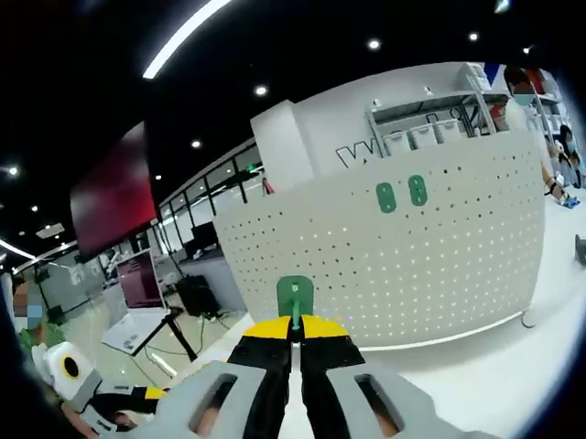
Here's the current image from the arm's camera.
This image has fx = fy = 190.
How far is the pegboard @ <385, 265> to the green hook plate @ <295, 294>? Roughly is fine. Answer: 0.22 m
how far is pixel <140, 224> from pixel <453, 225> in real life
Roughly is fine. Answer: 0.75 m
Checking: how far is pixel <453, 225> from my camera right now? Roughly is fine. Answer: 0.22 m
